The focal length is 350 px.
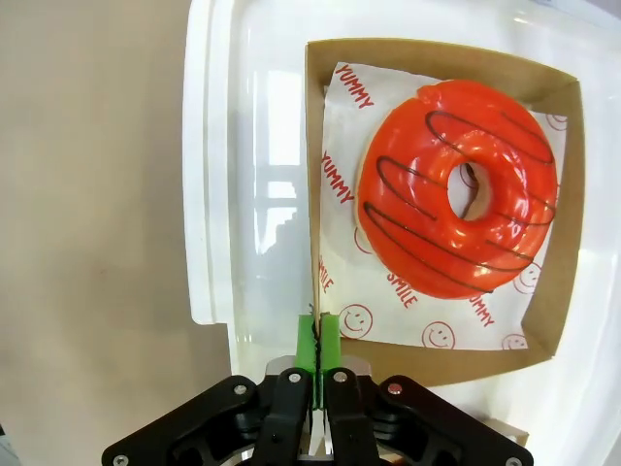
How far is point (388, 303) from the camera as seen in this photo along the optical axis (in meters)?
0.16

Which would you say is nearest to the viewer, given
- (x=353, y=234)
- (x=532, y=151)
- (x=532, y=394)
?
(x=532, y=151)

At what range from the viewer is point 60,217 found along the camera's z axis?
16.6 cm

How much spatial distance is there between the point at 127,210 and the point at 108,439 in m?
0.17

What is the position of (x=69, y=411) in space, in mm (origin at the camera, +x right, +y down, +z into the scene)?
(-178, 125, 192)

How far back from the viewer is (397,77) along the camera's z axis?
0.13 metres

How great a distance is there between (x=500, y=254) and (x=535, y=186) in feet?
0.10

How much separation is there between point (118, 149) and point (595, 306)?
29.5 centimetres

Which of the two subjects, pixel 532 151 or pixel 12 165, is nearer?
pixel 532 151

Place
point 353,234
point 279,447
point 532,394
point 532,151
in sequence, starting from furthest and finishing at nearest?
point 532,394 > point 353,234 > point 532,151 > point 279,447

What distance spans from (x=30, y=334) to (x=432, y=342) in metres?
0.26

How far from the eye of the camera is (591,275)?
0.17 m

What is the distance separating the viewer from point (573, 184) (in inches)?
5.22

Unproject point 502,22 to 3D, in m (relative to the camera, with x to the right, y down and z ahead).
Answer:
(0.097, -0.111, 0.135)

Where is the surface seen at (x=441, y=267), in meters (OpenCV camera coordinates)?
(0.048, 0.010, 0.123)

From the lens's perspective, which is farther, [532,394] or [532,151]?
[532,394]

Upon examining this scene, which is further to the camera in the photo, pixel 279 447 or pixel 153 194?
pixel 153 194

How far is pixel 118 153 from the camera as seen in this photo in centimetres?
16.0

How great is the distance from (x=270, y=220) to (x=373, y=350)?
0.08 metres

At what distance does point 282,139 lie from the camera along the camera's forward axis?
0.15 m

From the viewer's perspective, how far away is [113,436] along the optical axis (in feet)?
0.64

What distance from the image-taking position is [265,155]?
0.15 meters

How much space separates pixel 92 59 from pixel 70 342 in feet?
0.56
